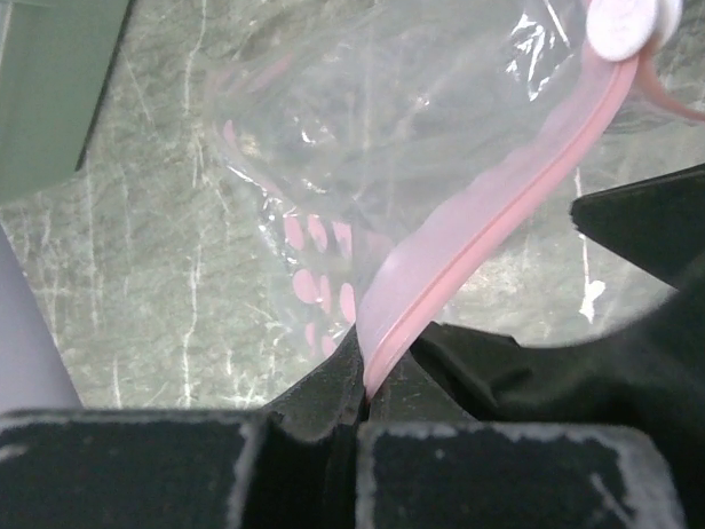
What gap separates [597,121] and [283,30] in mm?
299

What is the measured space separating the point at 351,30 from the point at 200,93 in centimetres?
12.7

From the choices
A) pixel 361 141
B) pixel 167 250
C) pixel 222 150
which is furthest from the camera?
pixel 167 250

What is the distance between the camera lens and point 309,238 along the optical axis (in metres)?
0.395

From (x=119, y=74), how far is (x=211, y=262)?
161 millimetres

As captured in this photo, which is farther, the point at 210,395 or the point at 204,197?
the point at 210,395

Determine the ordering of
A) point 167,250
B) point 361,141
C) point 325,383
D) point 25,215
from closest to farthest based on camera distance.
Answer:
point 325,383 < point 361,141 < point 167,250 < point 25,215

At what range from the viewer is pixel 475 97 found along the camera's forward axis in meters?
0.326

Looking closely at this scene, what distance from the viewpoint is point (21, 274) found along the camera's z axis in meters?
0.505

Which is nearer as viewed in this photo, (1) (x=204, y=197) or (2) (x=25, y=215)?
(1) (x=204, y=197)

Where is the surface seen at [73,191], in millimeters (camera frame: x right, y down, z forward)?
(-240, -63, 450)

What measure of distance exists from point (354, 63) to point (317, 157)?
7.1 cm

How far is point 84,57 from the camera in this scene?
1.177 feet

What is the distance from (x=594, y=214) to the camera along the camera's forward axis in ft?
0.587

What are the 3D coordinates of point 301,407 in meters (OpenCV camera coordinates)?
(-0.008, 0.023, 0.082)

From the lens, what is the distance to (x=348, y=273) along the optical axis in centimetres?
39.3

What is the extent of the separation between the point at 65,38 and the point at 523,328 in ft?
1.211

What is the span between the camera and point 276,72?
361 mm

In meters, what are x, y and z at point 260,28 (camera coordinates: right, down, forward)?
(-0.064, -0.166, 0.354)

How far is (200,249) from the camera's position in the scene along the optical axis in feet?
1.414

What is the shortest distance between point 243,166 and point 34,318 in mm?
293

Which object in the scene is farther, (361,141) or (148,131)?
(148,131)

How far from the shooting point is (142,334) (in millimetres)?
483
